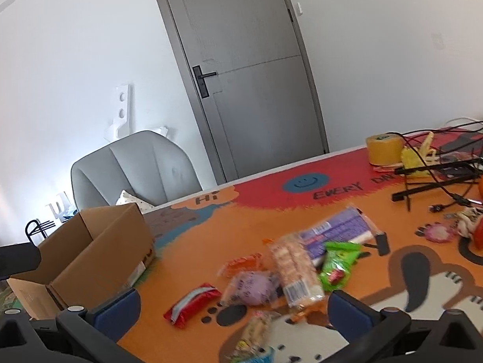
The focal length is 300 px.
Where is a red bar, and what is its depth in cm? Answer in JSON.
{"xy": [189, 305], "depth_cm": 33.2}
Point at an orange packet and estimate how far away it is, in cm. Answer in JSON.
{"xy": [242, 264], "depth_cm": 36.4}
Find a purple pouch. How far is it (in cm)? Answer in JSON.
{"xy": [250, 286], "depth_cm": 32.0}
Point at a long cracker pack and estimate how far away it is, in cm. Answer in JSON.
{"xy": [297, 273], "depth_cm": 29.8}
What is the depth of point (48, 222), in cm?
214.5
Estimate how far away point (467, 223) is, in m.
0.279
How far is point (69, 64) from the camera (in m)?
1.697
